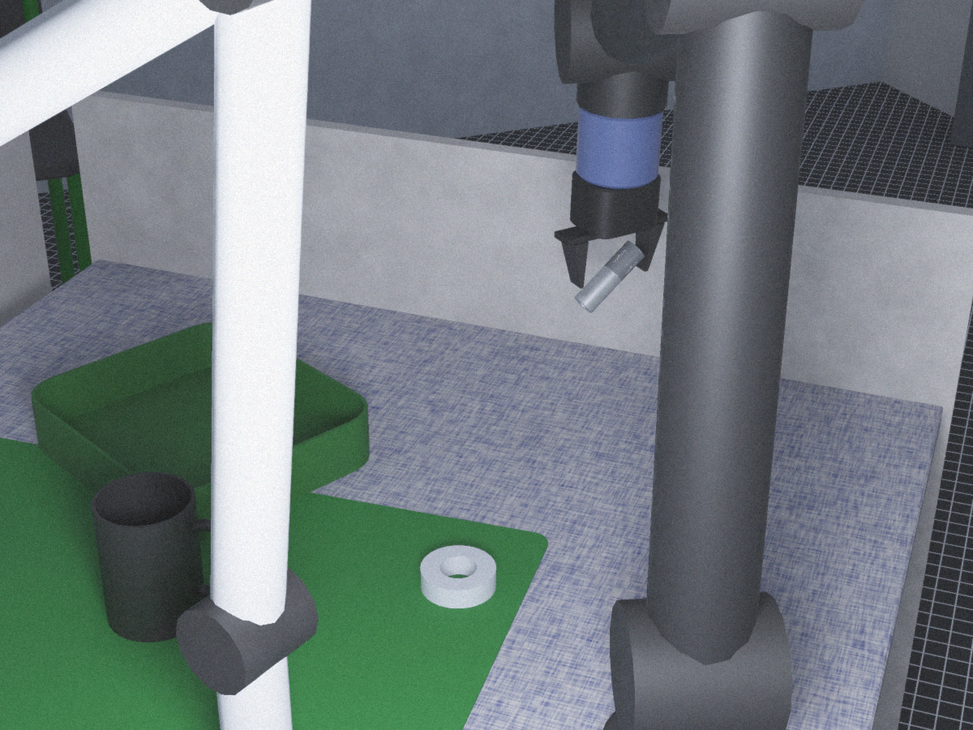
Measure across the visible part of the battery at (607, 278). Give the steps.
True span ≈ 7.2 cm
Edges: (581, 306), (637, 247)
Span in the image = √((637 − 581)² + (306 − 247)²) = 81 px
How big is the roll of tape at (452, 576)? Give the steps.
True span ≈ 6.3 cm
Edges: (421, 576), (495, 576)
Span in the image = 495 − 421 = 74 px
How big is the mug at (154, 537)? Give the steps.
True span ≈ 13.8 cm
Edges: (145, 472), (168, 639)
Span in the image = √((168 − 145)² + (639 − 472)²) = 169 px
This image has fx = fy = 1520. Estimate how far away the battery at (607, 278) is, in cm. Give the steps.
Distance = focal length × true span / span in the image = 1520 × 7.2 / 81 = 135.1 cm
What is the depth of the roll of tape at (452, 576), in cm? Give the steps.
Distance = focal length × true span / span in the image = 1520 × 6.3 / 74 = 129.4 cm
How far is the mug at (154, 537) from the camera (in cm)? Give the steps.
Distance = focal length × true span / span in the image = 1520 × 13.8 / 169 = 124.1 cm
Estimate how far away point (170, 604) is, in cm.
123.0
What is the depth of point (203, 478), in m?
1.455
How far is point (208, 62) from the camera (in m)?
3.720
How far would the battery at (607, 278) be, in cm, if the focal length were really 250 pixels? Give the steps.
Distance = focal length × true span / span in the image = 250 × 7.2 / 81 = 22.2 cm
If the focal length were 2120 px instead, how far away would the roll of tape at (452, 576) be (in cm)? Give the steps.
Distance = focal length × true span / span in the image = 2120 × 6.3 / 74 = 180.5 cm
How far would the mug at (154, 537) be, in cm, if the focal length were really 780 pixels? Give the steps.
Distance = focal length × true span / span in the image = 780 × 13.8 / 169 = 63.7 cm
